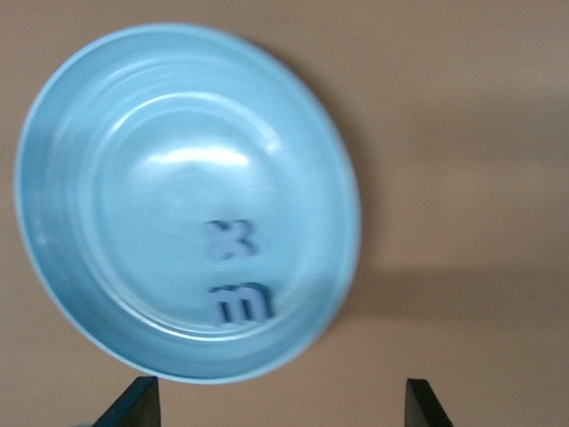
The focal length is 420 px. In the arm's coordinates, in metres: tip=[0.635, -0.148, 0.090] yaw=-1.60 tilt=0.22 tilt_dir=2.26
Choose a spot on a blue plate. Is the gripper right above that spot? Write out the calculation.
Blue plate: pixel (186, 193)
Spot straight below the gripper: (310, 326)
Gap right in the picture ≈ -0.073 m
Gap up in the picture ≈ 0.072 m
Picture right, in the arm's axes = (cos(yaw), sin(yaw)) = (cos(-1.60), sin(-1.60)) = (-0.029, -1.000)
Picture up, in the arm's axes = (-sin(yaw), cos(yaw)) = (1.000, -0.029)
Move = gap right · picture right + gap up · picture up = -0.073 · (-0.029, -1.000) + 0.072 · (1.000, -0.029) = (0.074, 0.071) m
Goal = tip + move = (0.635, -0.148) + (0.074, 0.071) = (0.709, -0.077) m
Distance to move = √(0.074² + 0.071²) = 0.103 m
Lined up (within 0.02 m)? 0.103 ≥ 0.02, so no
